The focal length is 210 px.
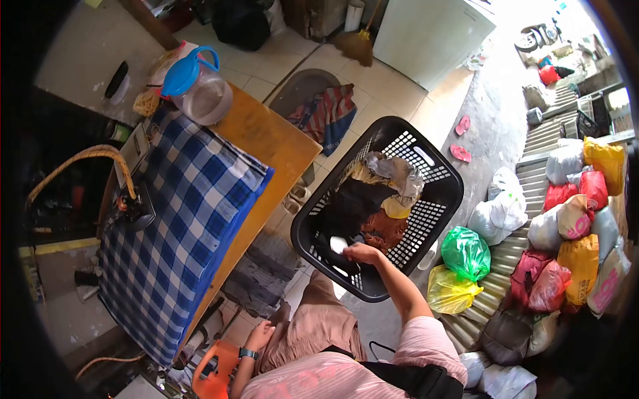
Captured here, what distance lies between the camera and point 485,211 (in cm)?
108.7

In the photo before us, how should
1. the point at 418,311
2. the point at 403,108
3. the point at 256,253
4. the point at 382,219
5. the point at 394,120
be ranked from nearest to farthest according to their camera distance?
the point at 418,311
the point at 394,120
the point at 382,219
the point at 256,253
the point at 403,108

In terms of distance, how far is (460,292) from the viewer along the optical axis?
94.3 cm

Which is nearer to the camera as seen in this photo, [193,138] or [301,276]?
[193,138]

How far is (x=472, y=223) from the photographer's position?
1164 mm

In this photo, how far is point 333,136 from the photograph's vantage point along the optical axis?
1.216 metres

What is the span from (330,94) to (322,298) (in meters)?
1.152

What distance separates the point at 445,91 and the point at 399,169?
3.757 ft

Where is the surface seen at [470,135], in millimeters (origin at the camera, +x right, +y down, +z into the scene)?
(1095, -446, 1266)

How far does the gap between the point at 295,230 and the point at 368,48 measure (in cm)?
129.1

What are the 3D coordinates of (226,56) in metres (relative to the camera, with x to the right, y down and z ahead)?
(-0.762, -1.019, 1.142)

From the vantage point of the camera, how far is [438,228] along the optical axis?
24.30 inches

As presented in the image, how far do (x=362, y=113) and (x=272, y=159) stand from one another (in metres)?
0.919

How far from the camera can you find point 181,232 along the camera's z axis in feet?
1.456

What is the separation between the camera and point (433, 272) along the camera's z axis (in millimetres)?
1188

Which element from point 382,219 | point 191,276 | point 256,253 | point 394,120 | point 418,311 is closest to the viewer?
point 418,311

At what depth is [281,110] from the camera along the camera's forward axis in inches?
48.45

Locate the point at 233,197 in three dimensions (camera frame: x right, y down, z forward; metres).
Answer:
(-0.226, 0.011, 0.454)

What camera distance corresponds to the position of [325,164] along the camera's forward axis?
1204 millimetres

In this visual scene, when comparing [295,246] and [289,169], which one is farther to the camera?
[295,246]

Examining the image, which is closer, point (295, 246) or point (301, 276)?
point (295, 246)

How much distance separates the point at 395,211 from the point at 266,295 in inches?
36.93

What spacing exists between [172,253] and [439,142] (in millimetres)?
1557
